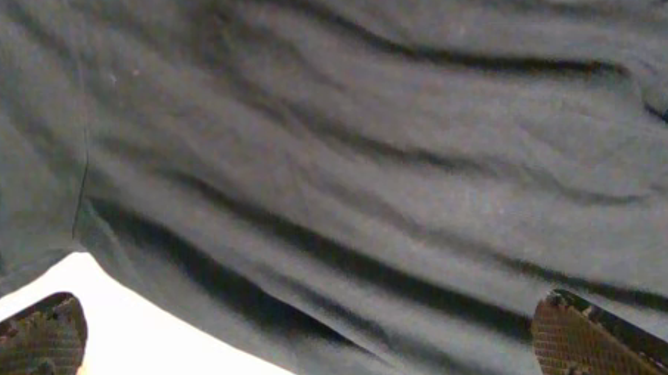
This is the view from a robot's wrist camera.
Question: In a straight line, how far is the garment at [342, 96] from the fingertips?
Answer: About 0.153 m

